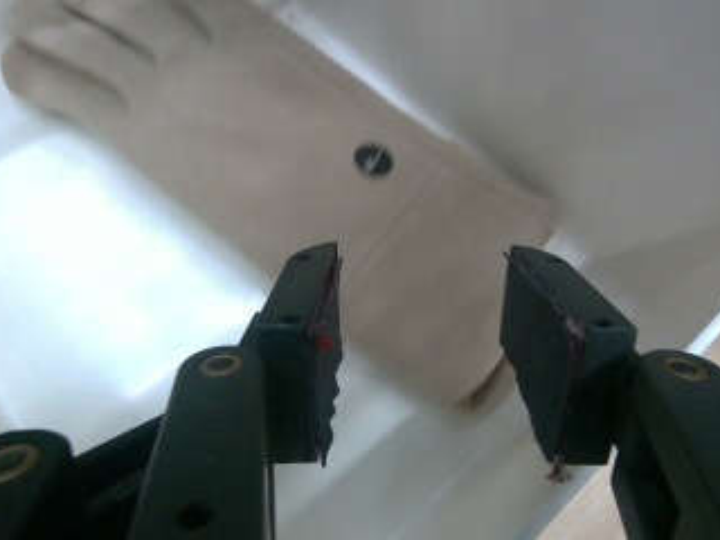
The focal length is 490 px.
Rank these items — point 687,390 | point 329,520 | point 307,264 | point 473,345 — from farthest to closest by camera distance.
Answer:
point 473,345 > point 329,520 > point 307,264 > point 687,390

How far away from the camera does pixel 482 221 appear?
0.203 meters

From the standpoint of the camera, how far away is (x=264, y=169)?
0.692ft

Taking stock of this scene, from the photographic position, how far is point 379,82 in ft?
0.749

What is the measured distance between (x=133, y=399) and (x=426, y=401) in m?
0.105

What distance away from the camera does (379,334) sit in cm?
18.6

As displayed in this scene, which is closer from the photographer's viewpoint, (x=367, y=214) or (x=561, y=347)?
(x=561, y=347)

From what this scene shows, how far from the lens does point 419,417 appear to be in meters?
0.178

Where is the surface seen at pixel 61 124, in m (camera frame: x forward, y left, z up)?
(0.226, 0.135, 0.066)

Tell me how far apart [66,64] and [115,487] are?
21.9cm

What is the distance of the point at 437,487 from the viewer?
0.167m

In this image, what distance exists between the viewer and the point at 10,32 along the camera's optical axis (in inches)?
8.98

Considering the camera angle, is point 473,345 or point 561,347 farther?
point 473,345

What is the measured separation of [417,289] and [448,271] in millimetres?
15

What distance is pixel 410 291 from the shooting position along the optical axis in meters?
0.192

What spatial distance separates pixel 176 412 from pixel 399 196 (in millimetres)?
157

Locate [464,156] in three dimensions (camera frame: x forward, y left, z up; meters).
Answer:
(0.214, -0.046, 0.050)

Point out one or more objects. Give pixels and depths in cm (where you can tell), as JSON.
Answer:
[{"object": "white box", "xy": [678, 102]}, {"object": "beige glove", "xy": [284, 192], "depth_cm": 20.8}]
